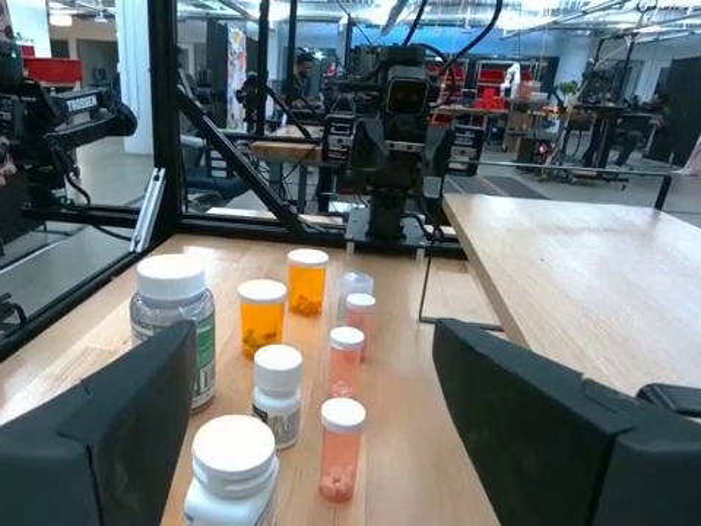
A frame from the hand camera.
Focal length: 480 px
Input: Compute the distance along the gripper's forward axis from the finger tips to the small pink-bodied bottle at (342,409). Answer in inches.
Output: 5.3 inches.
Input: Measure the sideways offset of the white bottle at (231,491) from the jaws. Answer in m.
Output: About 0.032 metres to the left.
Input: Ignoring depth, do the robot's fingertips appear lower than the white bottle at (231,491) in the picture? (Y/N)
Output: N.
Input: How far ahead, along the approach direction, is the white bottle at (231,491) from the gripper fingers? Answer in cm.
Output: Something like 6.3 centimetres.
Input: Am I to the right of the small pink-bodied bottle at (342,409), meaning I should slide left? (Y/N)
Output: N
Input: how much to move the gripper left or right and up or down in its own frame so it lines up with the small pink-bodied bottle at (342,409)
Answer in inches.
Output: Move 1.0 inches to the right and 4.8 inches down.
